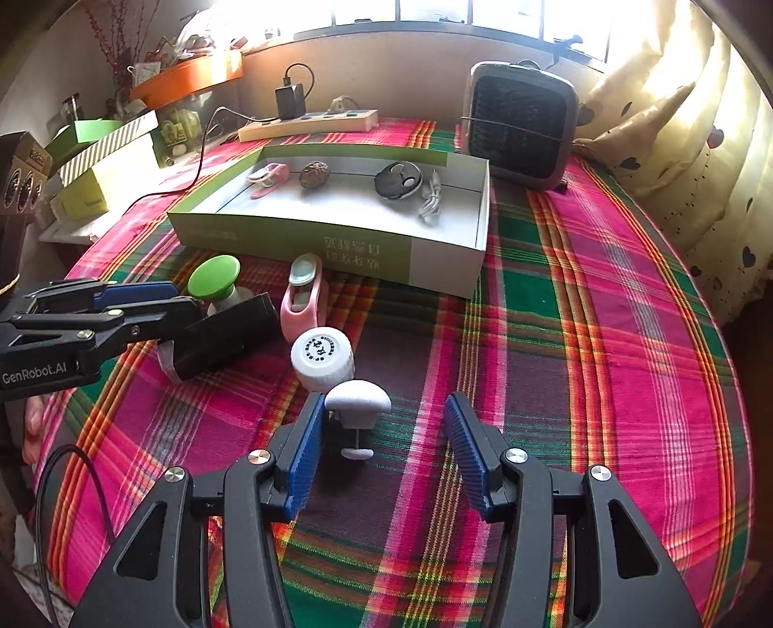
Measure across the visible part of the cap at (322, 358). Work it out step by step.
Actual size ≈ 2.6 cm
Edge pixels: (296, 372), (350, 344)
Size in the image = sqrt((350 - 296)^2 + (372 - 344)^2) = 61 px
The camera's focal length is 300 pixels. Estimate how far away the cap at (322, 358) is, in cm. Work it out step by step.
Depth = focal length * actual size / size in the image = 300 * 2.6 / 61 = 12.8 cm
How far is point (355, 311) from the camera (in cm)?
16.3
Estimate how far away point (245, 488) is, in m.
0.062
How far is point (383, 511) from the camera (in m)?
0.100
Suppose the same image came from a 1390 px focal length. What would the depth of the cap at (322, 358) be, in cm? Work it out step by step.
Depth = focal length * actual size / size in the image = 1390 * 2.6 / 61 = 59.2 cm
